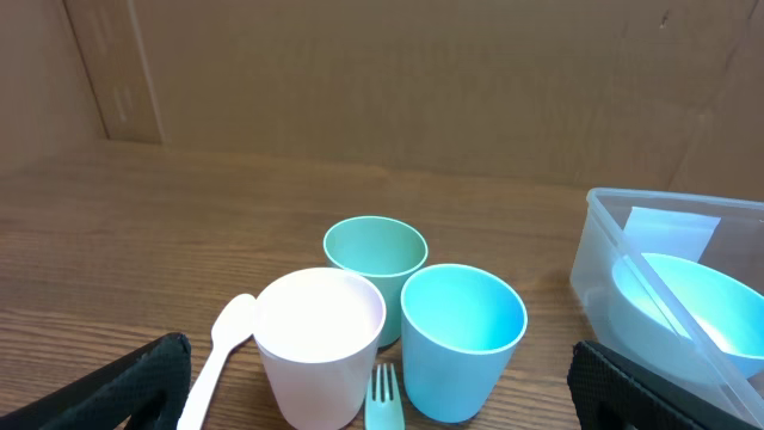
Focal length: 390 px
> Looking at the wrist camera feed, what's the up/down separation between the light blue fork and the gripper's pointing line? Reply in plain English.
In the wrist camera image, the vertical offset of the light blue fork from the gripper's pointing line is 0.156 metres down.
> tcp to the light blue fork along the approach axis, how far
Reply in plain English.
The light blue fork lies ahead of the gripper tips, along the gripper axis, by 0.101 metres.
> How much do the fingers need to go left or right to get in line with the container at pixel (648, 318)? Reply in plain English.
Lining my fingers up with the container at pixel (648, 318) takes a sideways move of 0.171 metres right.
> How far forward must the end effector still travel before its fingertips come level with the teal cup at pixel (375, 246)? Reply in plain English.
The remaining forward travel before the fingers are even with the teal cup at pixel (375, 246) is 0.208 metres.
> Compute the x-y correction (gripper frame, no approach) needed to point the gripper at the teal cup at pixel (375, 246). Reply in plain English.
To center the teal cup at pixel (375, 246) on the tool axis, the gripper moves 0.006 metres left and 0.092 metres down.
